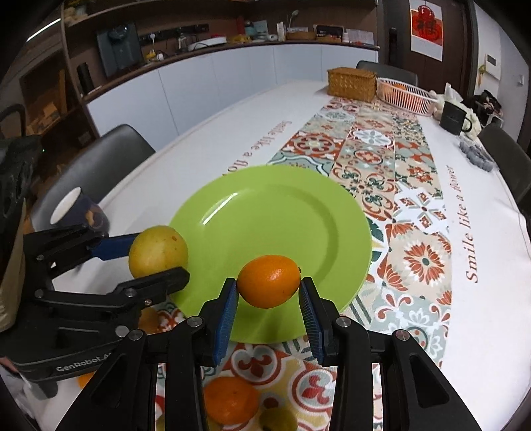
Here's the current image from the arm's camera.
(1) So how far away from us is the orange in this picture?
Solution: Roughly 10.8 cm
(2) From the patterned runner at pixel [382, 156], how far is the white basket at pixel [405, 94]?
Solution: Roughly 42.8 cm
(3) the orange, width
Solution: Roughly 3.7 cm
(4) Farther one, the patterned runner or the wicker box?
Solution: The wicker box
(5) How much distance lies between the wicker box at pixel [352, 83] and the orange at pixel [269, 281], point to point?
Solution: Roughly 69.8 cm
